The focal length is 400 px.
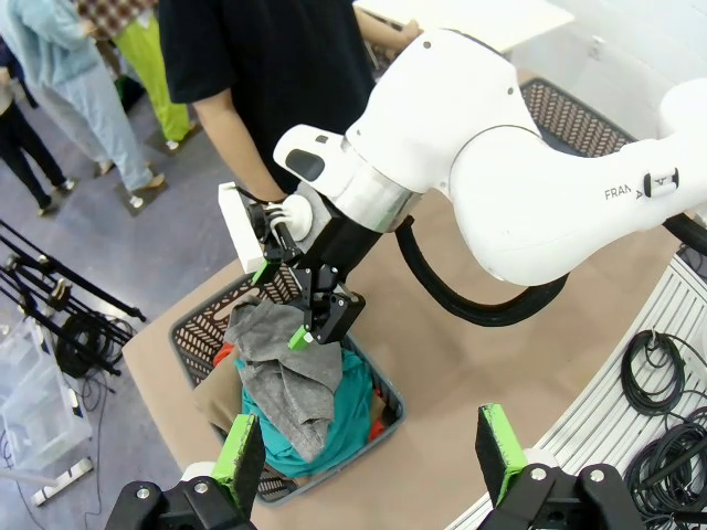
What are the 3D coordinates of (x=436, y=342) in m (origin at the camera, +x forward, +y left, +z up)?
(0.627, -0.124, -0.093)

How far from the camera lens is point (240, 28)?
1.750 ft

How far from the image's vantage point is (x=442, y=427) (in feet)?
1.856

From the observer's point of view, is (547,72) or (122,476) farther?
(547,72)

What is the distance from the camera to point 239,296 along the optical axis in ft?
1.943

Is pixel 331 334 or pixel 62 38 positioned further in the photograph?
pixel 62 38

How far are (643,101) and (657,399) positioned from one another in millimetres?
1771

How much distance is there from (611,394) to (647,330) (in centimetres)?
16.8

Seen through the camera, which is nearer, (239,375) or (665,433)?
(239,375)

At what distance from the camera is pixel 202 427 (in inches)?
23.61

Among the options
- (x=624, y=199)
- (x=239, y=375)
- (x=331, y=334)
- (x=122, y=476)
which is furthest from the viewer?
(x=122, y=476)

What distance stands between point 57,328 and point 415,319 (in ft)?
4.459

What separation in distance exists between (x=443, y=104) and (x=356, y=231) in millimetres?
129

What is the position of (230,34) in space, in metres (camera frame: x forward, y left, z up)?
(0.538, 0.210, 0.407)

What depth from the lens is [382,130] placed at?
0.281 meters

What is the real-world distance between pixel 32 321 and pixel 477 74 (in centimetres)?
236.9

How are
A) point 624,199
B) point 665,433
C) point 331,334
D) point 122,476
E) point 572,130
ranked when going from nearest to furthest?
1. point 624,199
2. point 331,334
3. point 665,433
4. point 572,130
5. point 122,476

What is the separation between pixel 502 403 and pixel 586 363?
16.3 cm

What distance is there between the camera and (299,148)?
32.1 centimetres

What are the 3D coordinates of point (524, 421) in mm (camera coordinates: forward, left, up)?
(553, -252, -209)

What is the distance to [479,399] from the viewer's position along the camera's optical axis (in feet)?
1.896

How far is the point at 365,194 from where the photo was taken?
1.011ft

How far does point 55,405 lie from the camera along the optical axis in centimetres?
152.0
